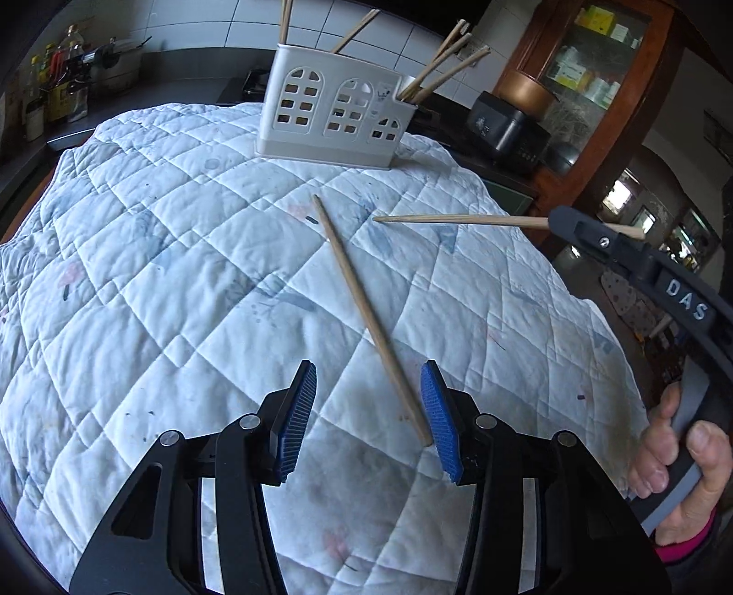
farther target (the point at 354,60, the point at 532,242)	the point at 532,242
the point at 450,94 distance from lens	100.4 centimetres
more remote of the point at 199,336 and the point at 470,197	the point at 470,197
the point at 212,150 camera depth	27.3 centimetres
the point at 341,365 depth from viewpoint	16.5 centimetres
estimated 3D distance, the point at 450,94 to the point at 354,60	108.5 centimetres
